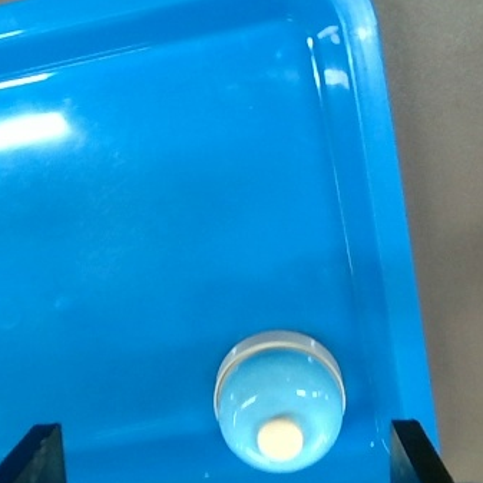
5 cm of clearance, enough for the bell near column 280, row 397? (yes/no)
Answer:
no
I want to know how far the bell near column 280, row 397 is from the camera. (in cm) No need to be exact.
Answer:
About 24 cm.
